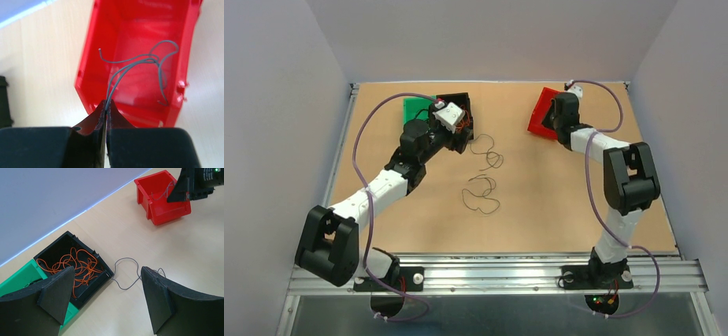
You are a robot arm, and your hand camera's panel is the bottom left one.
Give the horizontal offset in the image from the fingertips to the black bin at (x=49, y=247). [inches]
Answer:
6.5 left
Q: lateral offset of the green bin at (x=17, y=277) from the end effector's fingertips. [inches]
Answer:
9.4 left
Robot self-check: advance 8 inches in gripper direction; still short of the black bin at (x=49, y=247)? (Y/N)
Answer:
N
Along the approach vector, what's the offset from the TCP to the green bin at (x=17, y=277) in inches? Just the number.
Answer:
3.6
